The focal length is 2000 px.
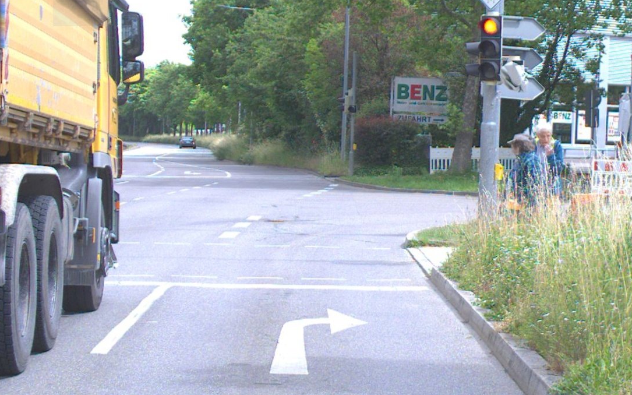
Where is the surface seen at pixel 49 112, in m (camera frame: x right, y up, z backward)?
(-1.66, 0.53, -12.45)

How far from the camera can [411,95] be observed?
72130 mm

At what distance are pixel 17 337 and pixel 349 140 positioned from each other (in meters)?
67.2

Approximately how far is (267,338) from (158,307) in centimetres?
274

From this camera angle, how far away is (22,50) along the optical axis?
11.4 meters

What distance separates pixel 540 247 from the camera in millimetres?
18297

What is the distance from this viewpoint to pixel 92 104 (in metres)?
14.7

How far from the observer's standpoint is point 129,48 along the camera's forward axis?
18.1m

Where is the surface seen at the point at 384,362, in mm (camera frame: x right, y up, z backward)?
(479, -1140, -13937)

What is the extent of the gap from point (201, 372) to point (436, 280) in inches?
380

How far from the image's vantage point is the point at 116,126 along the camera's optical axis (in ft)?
54.3

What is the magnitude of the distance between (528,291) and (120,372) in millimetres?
3996

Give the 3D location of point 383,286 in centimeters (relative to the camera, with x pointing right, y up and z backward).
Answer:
(73, -95, -2156)

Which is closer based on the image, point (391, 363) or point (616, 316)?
point (616, 316)

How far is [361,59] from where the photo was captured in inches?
3028

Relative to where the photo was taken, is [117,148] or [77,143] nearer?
[77,143]

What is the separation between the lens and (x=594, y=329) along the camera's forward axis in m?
12.0

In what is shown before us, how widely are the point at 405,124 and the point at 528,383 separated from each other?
191 feet

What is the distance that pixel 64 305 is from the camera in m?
13.7

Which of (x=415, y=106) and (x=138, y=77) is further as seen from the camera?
(x=415, y=106)

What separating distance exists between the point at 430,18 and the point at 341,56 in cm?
373

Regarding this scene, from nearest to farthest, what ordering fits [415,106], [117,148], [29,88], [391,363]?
[29,88]
[391,363]
[117,148]
[415,106]

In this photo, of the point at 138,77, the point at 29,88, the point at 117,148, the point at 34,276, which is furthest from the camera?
the point at 138,77
